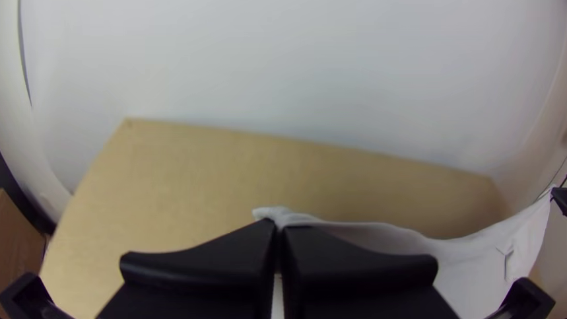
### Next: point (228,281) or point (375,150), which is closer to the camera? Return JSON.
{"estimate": "point (228,281)"}

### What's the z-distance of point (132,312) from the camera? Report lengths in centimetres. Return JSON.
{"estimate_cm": 2.9}

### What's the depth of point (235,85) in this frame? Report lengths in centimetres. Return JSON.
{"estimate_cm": 40.7}

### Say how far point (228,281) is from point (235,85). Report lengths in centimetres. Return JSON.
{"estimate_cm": 41.1}

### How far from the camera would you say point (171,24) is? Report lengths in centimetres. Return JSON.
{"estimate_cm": 31.0}

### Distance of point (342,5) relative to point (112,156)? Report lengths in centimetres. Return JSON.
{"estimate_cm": 48.8}

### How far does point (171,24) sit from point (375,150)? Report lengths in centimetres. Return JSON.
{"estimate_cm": 52.7}

